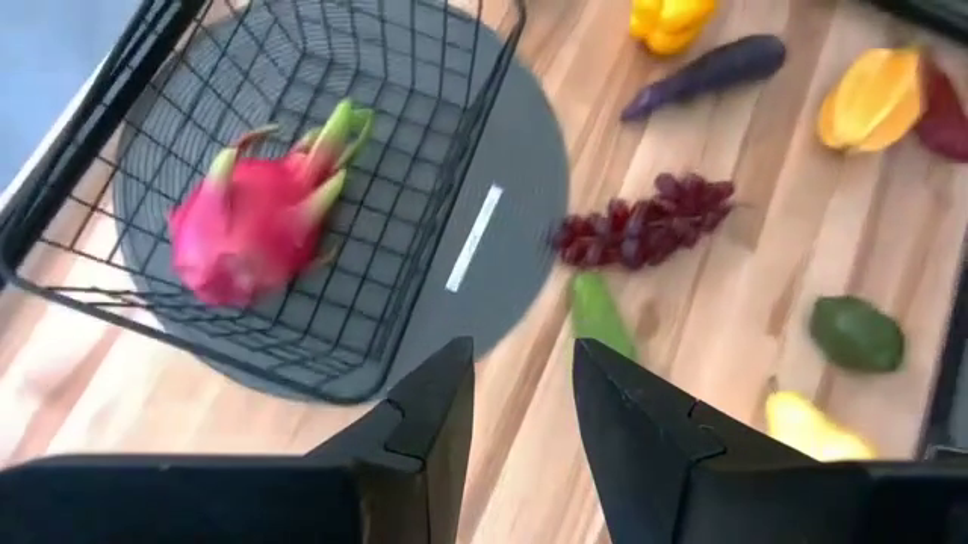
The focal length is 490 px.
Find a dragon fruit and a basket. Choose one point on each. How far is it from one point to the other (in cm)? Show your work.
Dragon fruit: at (247, 221), depth ≈ 30.8 cm
Basket: at (220, 67), depth ≈ 41.8 cm
Offset in the image plane ≈ 16.5 cm
Depth offset = 41.8 - 30.8 = 11.0 cm
Straight-line distance = sqrt(offset in the image plane^2 + depth offset^2) = sqrt(16.5^2 + 11.0^2) = 19.8 cm
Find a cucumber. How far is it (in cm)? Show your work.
Location: (596, 324)
Edges: (573, 333), (618, 311)
Size in pixels = sqrt((618 - 573)^2 + (333 - 311)^2) = 50 px
Real size ≈ 3.8 cm
Distance = focal length * real size / size in pixels = 490 * 3.8 / 50 = 37.2 cm
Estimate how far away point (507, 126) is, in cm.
42.9
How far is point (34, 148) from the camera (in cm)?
38.5
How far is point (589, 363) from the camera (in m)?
0.094
